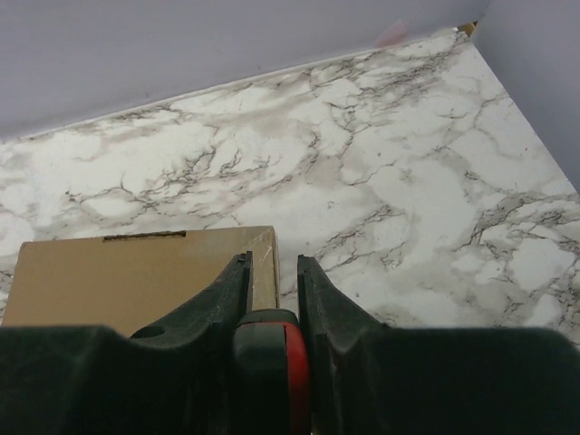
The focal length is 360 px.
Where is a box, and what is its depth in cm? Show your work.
Position in the image: (118, 281)
Endpoints: (9, 293), (277, 275)
Apparent size = √((277 − 9)² + (293 − 275)²) = 269 px
Physical size ≈ 18.2 cm
Distance = focal length × physical size / apparent size = 360 × 18.2 / 269 = 24.4 cm
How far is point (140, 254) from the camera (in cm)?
24.5
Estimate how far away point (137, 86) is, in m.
0.368
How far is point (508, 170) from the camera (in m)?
0.335
